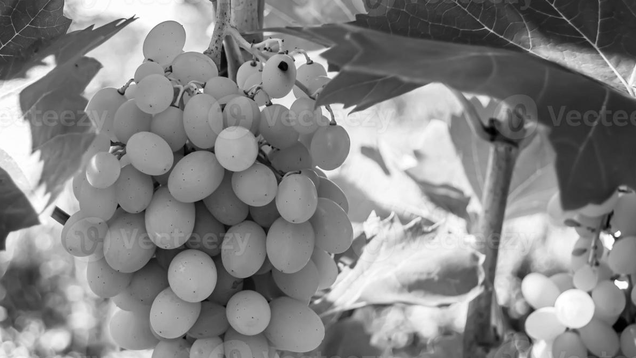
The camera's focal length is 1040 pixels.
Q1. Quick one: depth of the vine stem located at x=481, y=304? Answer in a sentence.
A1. The camera's distance to the vine stem located at x=481, y=304 comes out to 0.527m.

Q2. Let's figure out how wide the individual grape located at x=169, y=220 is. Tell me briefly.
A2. In reality, the individual grape located at x=169, y=220 is 0.020m wide.

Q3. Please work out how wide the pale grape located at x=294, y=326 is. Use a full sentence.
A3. To fit around the pale grape located at x=294, y=326, the fingers should spread 0.021m.

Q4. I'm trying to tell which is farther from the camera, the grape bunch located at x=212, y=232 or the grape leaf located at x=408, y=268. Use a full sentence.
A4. Between the grape leaf located at x=408, y=268 and the grape bunch located at x=212, y=232, the one that lies farther from the camera is the grape leaf.

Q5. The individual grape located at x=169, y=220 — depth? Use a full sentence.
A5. The camera sees the individual grape located at x=169, y=220 at a depth of 0.402m.

